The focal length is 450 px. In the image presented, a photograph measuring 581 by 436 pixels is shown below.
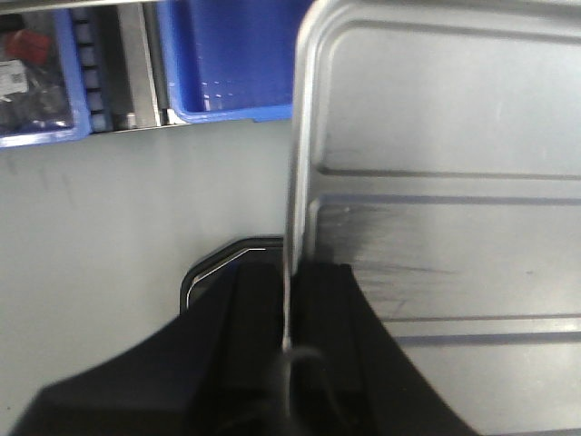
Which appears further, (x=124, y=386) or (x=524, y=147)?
(x=524, y=147)

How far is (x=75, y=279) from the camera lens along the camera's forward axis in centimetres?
101.9

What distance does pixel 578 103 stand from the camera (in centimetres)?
13.2

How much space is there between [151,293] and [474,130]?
0.98m

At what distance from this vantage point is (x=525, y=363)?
0.504 ft

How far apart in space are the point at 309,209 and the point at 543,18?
0.08 m

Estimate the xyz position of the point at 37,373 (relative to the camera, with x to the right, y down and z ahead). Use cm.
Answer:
(-59.9, 43.6, 110.7)

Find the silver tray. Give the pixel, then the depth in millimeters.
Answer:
(444, 136), 130 millimeters

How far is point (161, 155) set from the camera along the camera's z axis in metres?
0.98

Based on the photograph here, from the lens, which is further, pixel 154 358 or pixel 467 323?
pixel 467 323

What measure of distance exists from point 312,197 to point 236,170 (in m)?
0.90

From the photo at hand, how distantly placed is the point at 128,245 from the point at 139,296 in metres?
0.12

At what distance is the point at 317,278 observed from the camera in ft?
0.35

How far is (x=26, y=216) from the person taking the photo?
3.393ft

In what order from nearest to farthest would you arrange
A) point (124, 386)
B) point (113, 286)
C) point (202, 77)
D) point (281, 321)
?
point (124, 386)
point (281, 321)
point (202, 77)
point (113, 286)

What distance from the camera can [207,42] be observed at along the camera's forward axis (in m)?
0.76

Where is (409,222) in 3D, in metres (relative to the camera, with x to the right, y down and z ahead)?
(0.039, 0.008, 0.134)

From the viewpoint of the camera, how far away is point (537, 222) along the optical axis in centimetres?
14.1

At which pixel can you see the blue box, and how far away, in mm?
(231, 63), 771 mm
